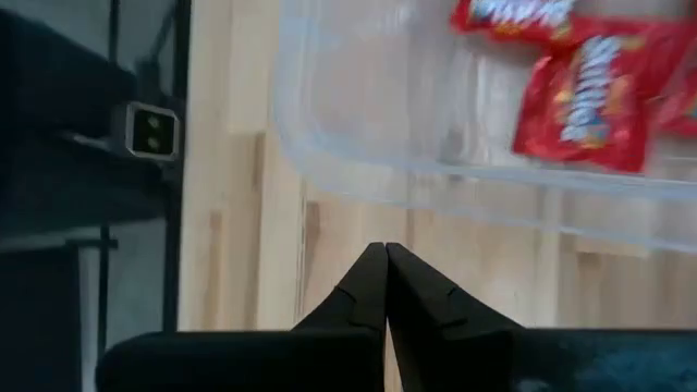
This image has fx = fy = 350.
**Question:** Pixel (x=367, y=57) or pixel (x=476, y=267): which one is nearer the camera?
**Answer:** pixel (x=476, y=267)

**Question:** Which sits further from the lens, pixel (x=357, y=70) or pixel (x=652, y=44)?
**Answer:** pixel (x=357, y=70)

**Question:** Work out whether pixel (x=419, y=16) or pixel (x=637, y=190) is the more distant one.
**Answer:** pixel (x=419, y=16)

**Question:** distance from camera to pixel (x=650, y=152) in metres? Digits only.
**Answer:** 0.191

